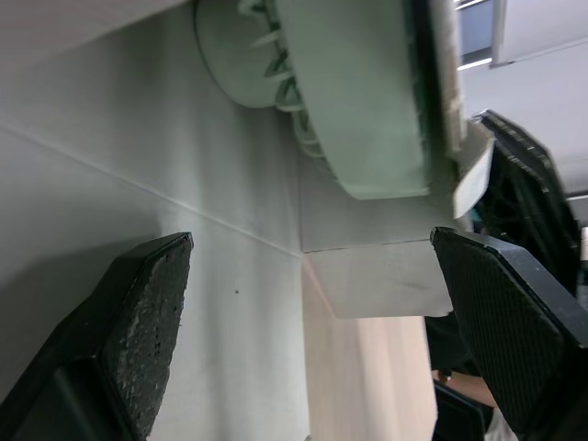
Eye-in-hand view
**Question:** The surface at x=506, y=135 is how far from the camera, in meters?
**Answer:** ~0.122 m

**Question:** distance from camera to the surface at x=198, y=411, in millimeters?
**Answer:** ~104 mm

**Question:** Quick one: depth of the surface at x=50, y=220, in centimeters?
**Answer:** ~7.3 cm

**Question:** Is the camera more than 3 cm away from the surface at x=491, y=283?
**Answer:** Yep

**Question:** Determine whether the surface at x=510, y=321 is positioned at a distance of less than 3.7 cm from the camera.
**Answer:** Nope

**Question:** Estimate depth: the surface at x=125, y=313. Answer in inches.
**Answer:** ~2.4 in

